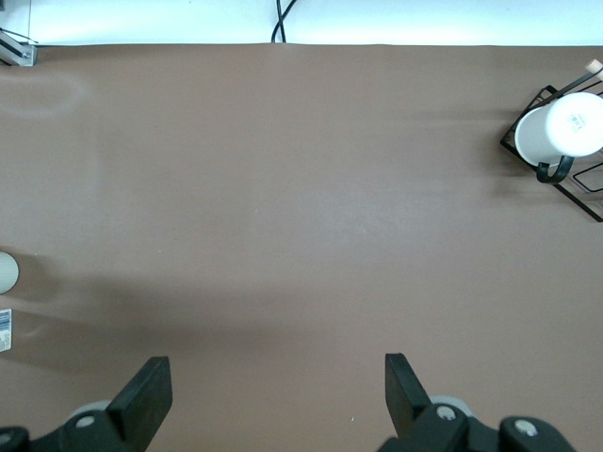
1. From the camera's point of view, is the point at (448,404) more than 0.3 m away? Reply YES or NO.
NO
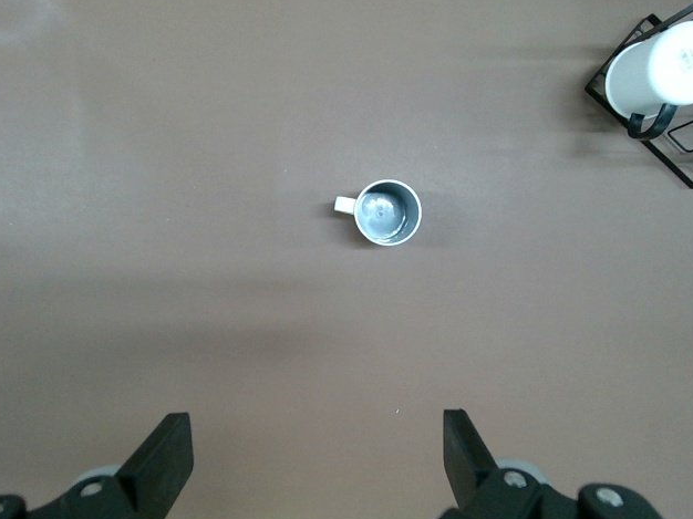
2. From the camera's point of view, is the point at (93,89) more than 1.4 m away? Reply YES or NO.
NO
